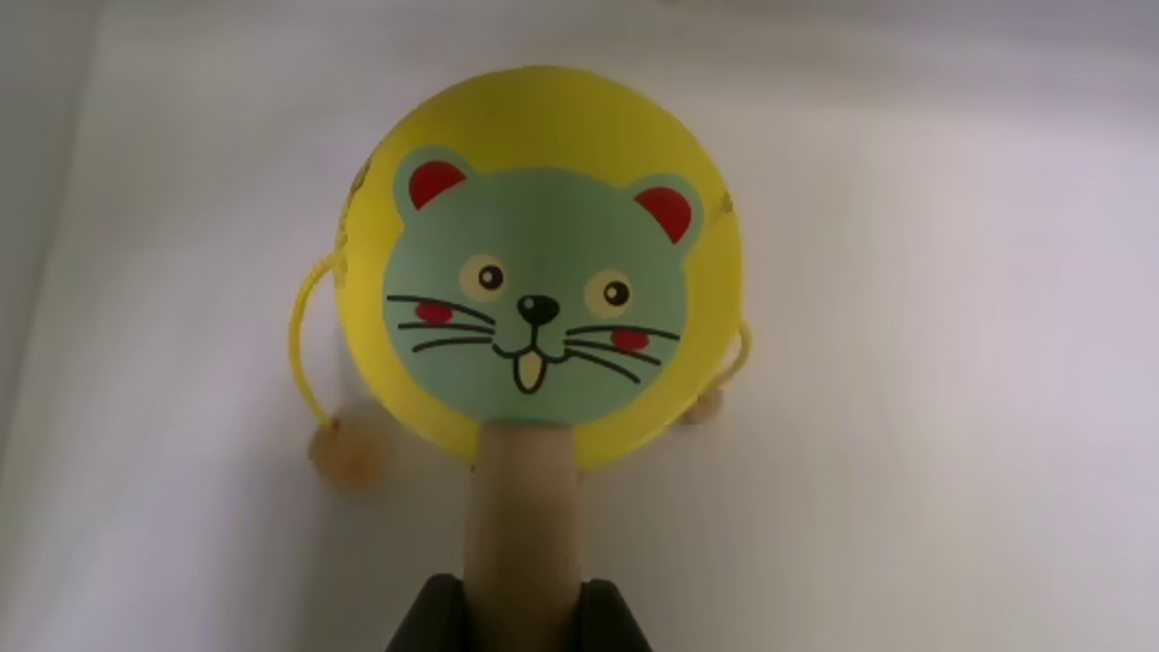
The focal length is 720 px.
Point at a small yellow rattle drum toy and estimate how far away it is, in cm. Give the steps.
Position in the image: (534, 263)
Edges: (499, 72), (525, 421)
Apparent size = √((525 − 499)² + (421 − 72)²) = 350 px
Actual size ≈ 4.6 cm
Depth = focal length × actual size ÷ apparent size = 720 × 4.6 ÷ 350 = 9.5 cm
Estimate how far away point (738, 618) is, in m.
0.13
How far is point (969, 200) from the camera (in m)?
0.15
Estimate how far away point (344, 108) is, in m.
0.14
